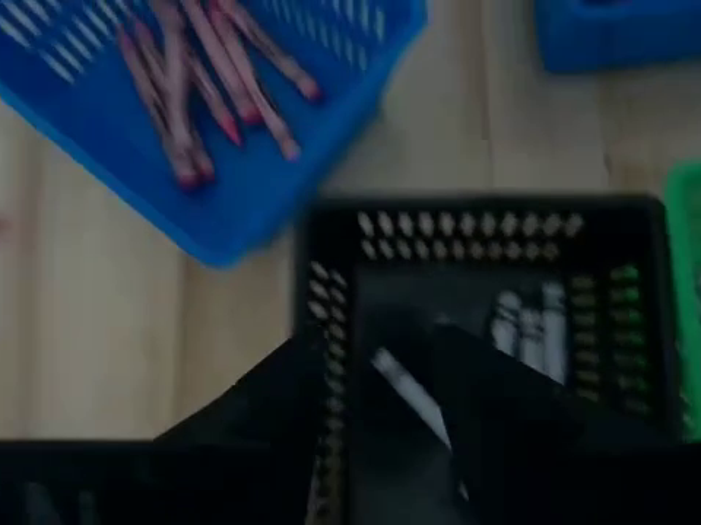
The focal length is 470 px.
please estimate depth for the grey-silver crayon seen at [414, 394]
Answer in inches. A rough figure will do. 7 in
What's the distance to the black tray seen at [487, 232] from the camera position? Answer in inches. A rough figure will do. 6 in
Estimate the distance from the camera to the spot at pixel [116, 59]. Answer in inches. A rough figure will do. 9 in
